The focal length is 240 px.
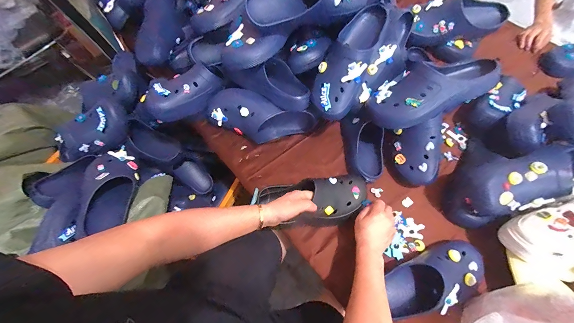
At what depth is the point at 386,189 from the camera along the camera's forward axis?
64.7 cm

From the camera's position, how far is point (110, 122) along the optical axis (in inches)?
27.92

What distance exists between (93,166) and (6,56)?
96.9 cm

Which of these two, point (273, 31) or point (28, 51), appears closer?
point (273, 31)

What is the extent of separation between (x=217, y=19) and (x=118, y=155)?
18.85 inches

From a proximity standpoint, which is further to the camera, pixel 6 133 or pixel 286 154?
pixel 6 133

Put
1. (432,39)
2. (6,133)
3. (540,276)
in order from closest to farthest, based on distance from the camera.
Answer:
(540,276), (432,39), (6,133)

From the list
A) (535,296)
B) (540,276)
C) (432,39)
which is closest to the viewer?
(535,296)

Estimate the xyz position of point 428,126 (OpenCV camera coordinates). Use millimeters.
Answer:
(327, -82, 564)

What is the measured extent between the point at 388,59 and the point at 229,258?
694 mm

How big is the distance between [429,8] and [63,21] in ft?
5.722

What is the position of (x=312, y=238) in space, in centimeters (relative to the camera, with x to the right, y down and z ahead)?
(6.0, 18.3, 58.3)

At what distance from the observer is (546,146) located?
1.835ft

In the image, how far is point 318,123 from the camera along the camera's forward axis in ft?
2.275

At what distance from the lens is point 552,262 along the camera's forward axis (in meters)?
0.471

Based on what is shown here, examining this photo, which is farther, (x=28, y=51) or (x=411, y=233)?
(x=28, y=51)

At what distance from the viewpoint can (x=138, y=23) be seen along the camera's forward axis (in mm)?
882

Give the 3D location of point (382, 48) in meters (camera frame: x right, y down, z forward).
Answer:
(0.230, -0.273, 0.590)

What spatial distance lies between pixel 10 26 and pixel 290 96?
1.479 m

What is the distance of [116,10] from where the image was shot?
0.856m

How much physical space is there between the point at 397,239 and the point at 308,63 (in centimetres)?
47.8

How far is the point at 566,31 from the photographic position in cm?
97.1

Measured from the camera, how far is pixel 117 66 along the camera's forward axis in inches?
32.01
